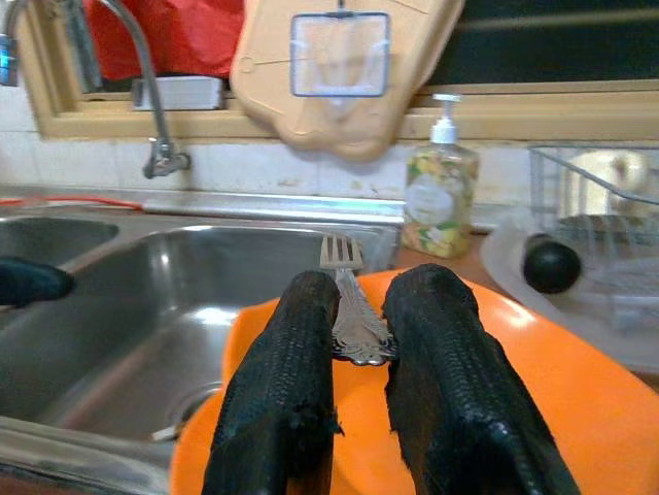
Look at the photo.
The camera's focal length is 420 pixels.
Give the depth of pixel 303,157 relative to the camera.
(1) 5.492m
(2) 1.299m
(3) 0.632m
(4) 2.671m
3

Range to pixel 275,145?
(1) 0.638m
(2) 1.093m
1

Which of pixel 8,131 and pixel 278,314 is at the front, depth-wise?
(1) pixel 8,131
(2) pixel 278,314
2

Find the distance between pixel 238,104 and pixel 103,131.
(1) 0.258m
(2) 0.399m
(3) 0.615m
(4) 0.167m
1

I want the one farther from the camera, pixel 406,260 or pixel 238,104.
(1) pixel 406,260
(2) pixel 238,104
2

From where this photo was taken, how far away is pixel 103,131?
(1) 1.021m
(2) 0.728m
(3) 0.371m
(4) 0.520m
2

How far is pixel 303,157 from pixel 275,145?
(1) 0.048m
(2) 0.069m
1

